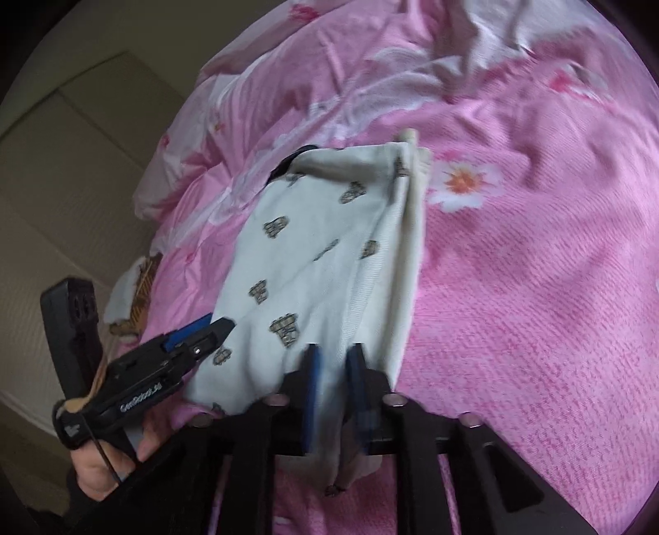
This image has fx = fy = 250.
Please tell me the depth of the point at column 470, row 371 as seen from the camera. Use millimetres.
90 mm
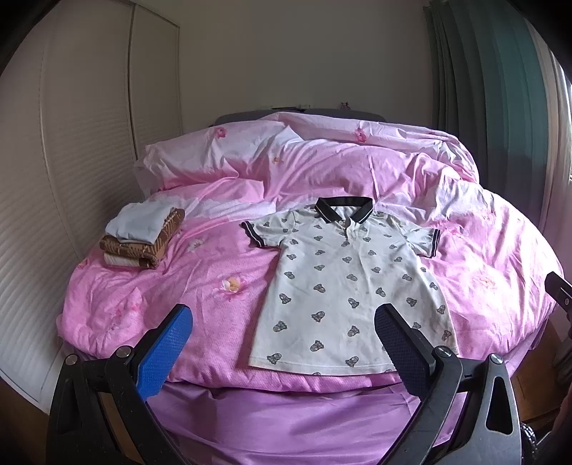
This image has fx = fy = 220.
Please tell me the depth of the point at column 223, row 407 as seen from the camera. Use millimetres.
259 mm
